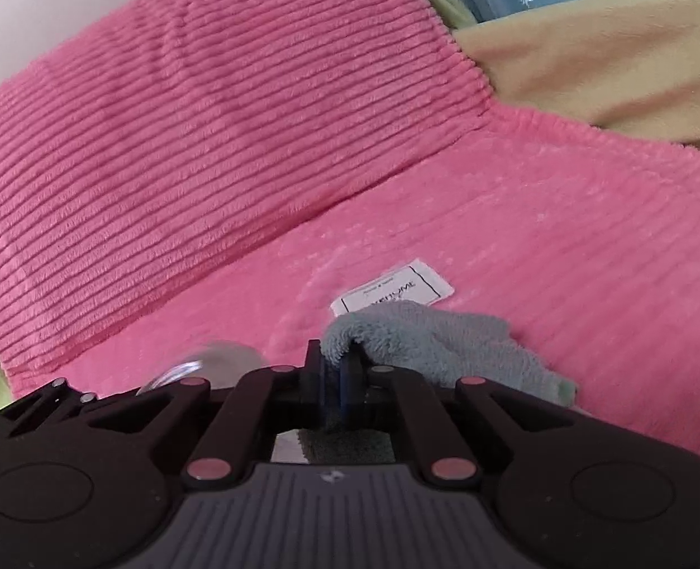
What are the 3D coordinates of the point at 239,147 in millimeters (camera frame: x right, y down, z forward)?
(-142, -176, 510)

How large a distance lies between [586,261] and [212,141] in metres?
0.453

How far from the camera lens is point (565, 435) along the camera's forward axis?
0.212 ft

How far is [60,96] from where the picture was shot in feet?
1.446

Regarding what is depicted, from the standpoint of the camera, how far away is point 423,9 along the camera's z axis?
0.550 metres

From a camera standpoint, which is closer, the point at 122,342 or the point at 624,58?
the point at 624,58

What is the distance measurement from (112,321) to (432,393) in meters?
0.553

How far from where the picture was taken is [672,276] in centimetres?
19.9

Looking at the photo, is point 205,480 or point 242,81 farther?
point 242,81

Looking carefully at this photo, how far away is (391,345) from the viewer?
118 millimetres

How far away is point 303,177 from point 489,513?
520mm

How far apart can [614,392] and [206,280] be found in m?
0.485

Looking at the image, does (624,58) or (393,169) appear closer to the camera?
(624,58)

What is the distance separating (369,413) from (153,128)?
0.521 meters

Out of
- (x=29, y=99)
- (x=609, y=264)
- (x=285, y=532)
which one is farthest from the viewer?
(x=29, y=99)

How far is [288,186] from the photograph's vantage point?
1.744ft

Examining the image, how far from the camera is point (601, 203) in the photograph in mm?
293

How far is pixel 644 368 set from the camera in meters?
0.169

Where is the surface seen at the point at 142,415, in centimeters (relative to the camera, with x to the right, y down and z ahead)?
(-3.8, 2.5, 6.9)

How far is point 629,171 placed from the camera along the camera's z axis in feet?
1.015

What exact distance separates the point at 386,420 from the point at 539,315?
0.176 meters

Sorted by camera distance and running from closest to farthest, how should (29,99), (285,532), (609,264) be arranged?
1. (285,532)
2. (609,264)
3. (29,99)

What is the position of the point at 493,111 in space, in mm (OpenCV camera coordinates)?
(218, -255, 569)
